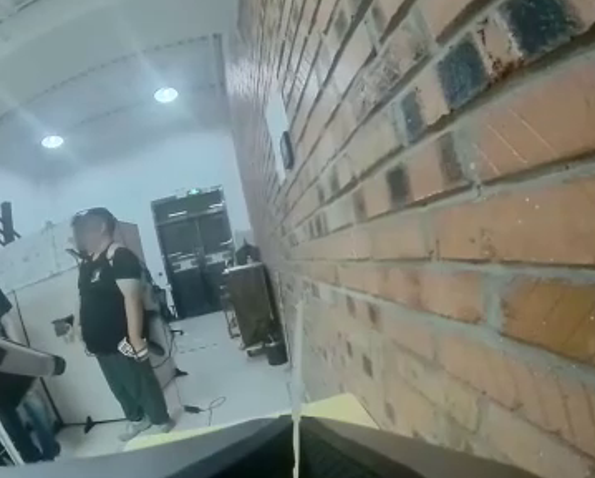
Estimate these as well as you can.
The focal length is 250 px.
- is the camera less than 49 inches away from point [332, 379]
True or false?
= True
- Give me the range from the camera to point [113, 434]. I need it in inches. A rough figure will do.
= 56
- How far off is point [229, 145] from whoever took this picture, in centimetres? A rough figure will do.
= 556
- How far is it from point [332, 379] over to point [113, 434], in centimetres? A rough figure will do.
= 214
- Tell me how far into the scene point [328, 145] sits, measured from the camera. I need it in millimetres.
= 455
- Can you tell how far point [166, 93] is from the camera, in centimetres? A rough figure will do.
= 490
